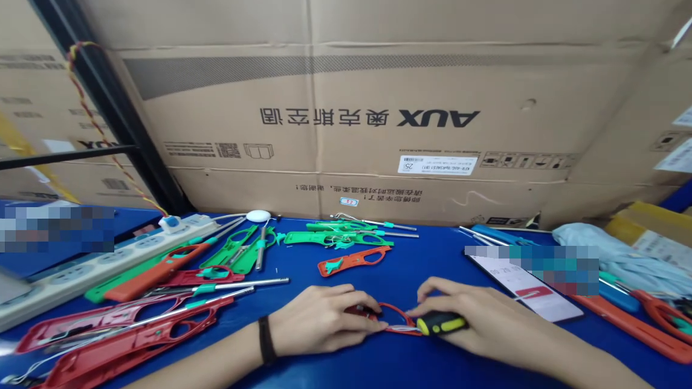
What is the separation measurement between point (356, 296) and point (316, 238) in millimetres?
197

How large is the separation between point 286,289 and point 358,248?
0.157 metres

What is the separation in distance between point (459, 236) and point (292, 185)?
413 mm

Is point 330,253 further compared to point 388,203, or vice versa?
point 388,203

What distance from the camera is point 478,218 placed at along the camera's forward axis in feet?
1.566

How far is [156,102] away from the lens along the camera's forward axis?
0.370 meters

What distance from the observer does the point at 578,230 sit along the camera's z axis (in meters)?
0.424

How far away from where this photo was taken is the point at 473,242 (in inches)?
16.95

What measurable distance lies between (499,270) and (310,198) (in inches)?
16.41

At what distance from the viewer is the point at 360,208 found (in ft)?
1.564

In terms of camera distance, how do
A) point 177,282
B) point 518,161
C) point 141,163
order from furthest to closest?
point 141,163
point 518,161
point 177,282

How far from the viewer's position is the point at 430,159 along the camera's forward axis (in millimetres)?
379

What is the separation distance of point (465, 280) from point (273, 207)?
1.489 feet

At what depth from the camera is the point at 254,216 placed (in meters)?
0.486

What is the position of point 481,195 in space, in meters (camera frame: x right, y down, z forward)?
(0.301, 0.003, 0.429)

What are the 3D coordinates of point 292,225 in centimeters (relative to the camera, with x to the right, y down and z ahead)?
(-13.4, 10.1, 48.6)

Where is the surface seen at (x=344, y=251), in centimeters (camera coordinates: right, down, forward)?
(-0.4, 15.0, 38.6)

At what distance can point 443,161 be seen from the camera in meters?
0.380

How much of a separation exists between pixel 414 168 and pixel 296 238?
31.4cm

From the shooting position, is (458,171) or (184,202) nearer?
(458,171)

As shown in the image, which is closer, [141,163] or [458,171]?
[458,171]

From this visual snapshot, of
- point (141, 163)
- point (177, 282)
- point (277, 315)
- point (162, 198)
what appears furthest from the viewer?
point (162, 198)

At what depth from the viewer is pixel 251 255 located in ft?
1.212
